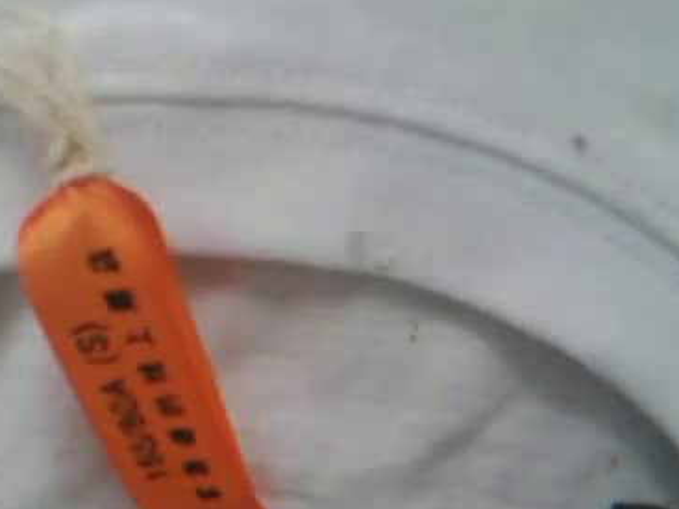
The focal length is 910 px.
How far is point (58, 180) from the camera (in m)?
0.102
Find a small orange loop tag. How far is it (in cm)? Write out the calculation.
Position in the image: (100, 278)
Edge pixels: (75, 387), (199, 337)
Size in the image = √((199 − 75)² + (387 − 337)²) = 134 px
Physical size ≈ 1.4 cm
Distance = focal length × physical size ÷ size in the image = 910 × 1.4 ÷ 134 = 9.5 cm
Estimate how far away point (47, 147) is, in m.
0.104
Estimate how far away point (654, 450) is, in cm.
11.6
